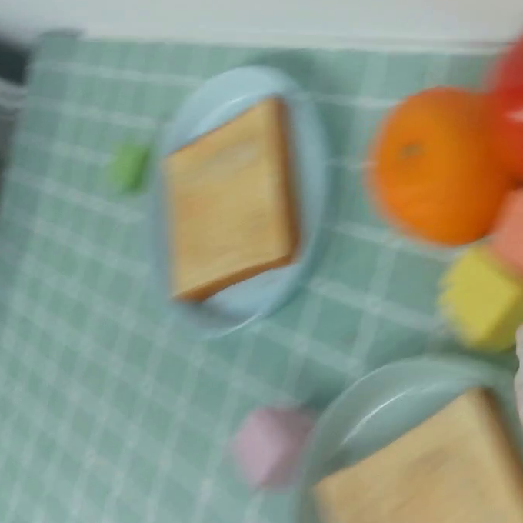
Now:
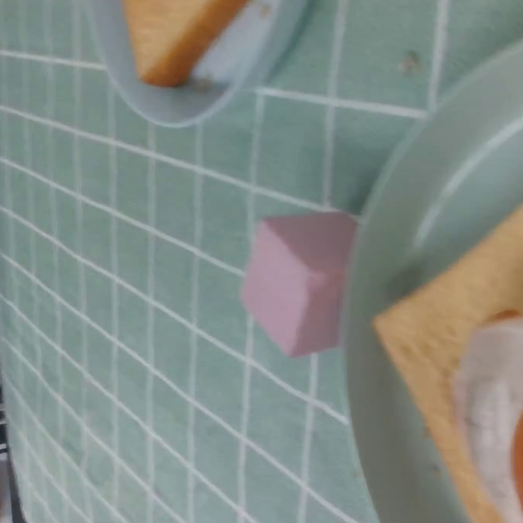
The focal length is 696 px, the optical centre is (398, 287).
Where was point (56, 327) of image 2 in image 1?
[25, 444]
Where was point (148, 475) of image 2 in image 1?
out of view
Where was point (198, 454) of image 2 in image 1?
out of view
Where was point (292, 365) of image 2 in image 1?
[239, 503]
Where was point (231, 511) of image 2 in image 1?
out of view
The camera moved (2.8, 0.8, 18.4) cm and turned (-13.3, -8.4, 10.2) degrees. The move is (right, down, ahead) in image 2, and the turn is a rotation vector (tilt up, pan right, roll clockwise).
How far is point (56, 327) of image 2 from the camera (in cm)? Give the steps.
In image 1: (25, 444)
Lens distortion: small
With the camera's turn undone = (25, 444) rotated by (13.3, 8.4, -10.2) degrees = (173, 325)
Shift in x = 173 - 56 = 117 px
Pixels from centre = 173 - 398 = -225 px
Depth = (focal length * move right - pixels from centre * move ahead) / shift = (696 * 2.8 - (-225) * 18.4) / 117 = (1948.8 - (-4140)) / 117 = 6088.8 / 117 = 52.0 cm
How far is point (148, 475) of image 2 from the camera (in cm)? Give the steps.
In image 1: out of view, so can't triangulate
Depth by eye ≈ 43.1 cm
